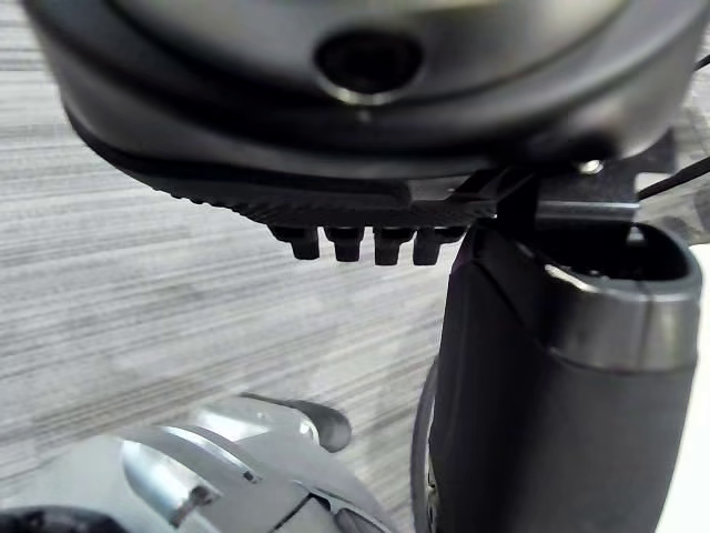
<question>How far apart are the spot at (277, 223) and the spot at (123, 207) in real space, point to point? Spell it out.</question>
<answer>five hundred ninety-one millimetres</answer>
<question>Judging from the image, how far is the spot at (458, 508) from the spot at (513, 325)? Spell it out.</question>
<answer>forty millimetres</answer>
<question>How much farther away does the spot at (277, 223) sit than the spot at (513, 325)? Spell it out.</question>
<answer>thirty-eight millimetres</answer>
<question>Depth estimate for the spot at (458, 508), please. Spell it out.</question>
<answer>sixty-five millimetres</answer>
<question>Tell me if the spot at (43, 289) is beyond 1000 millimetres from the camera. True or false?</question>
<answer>false</answer>
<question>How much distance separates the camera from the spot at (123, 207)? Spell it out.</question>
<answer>five hundred thirty-four millimetres</answer>
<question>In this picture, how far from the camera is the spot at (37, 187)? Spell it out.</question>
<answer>four hundred eighty-nine millimetres</answer>
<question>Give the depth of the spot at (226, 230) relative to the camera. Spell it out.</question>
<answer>five hundred ninety-five millimetres</answer>
